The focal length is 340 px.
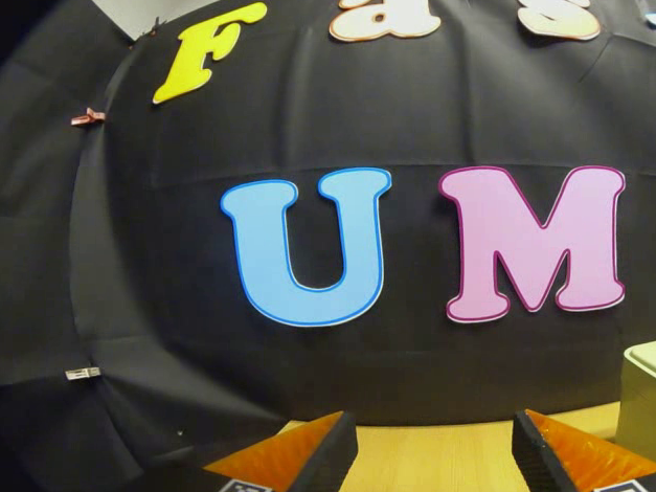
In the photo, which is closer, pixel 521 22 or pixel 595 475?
pixel 595 475

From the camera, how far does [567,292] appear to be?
0.478 m

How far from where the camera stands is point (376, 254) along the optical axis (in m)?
0.570

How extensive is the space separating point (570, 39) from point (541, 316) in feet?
2.347

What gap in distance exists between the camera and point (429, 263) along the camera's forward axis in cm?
55.2

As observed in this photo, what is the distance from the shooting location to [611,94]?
445 millimetres

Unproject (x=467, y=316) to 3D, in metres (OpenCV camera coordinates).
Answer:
(0.239, 0.141, 0.536)

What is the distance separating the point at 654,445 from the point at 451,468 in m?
0.379

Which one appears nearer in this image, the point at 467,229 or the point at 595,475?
the point at 595,475

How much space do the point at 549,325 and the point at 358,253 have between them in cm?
38.6

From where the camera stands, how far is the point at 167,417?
720mm

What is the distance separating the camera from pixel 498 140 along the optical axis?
51.6cm

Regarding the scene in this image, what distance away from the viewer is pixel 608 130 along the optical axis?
1.476ft

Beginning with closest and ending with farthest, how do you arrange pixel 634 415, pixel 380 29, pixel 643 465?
pixel 643 465 → pixel 634 415 → pixel 380 29

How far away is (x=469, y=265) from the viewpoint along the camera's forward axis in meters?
0.530

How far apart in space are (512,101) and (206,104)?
660 mm

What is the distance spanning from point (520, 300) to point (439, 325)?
15.5 centimetres

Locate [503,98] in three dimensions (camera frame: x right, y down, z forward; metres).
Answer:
(0.306, -0.328, 0.515)

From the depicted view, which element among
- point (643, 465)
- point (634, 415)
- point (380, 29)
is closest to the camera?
point (643, 465)

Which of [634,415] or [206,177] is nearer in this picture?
[634,415]

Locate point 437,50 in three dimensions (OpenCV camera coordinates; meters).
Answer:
(0.185, -0.461, 0.556)

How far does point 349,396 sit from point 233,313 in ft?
1.020

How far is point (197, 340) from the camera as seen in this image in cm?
68.2
